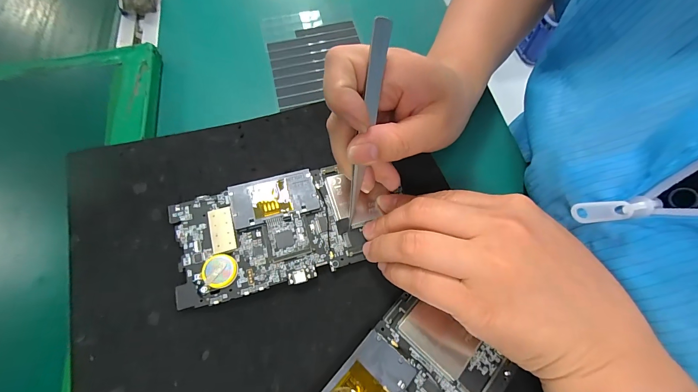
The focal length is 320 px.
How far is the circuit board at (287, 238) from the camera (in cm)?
20.9
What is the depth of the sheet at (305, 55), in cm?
30.8
